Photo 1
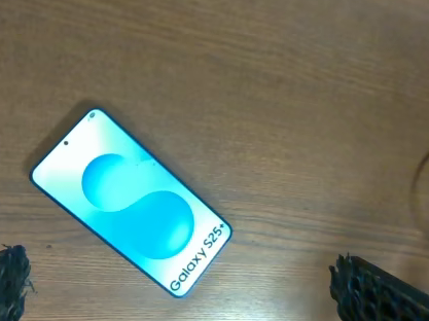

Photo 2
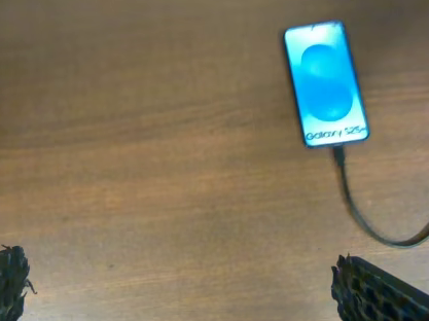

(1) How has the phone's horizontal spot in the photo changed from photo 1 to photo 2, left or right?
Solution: right
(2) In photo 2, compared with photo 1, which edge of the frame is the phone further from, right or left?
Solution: left
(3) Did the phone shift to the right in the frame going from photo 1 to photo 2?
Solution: yes
